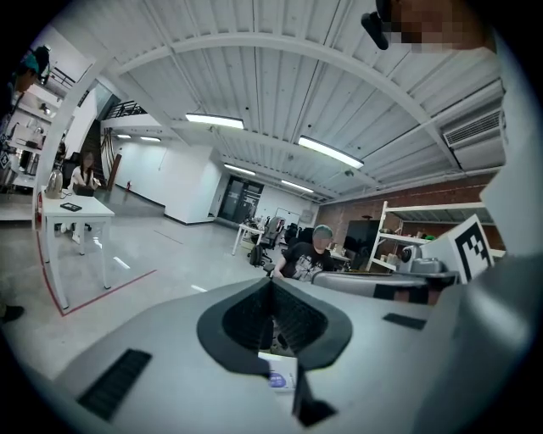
Out of the point at (224, 148) and the point at (372, 216), closest to the camera is the point at (372, 216).
The point at (374, 186) appears at a camera distance of 2.7 m.
The distance between the lens and the point at (212, 245) is 3.0 m.
The estimated depth of the point at (293, 253) from the camera is 1.3 m.
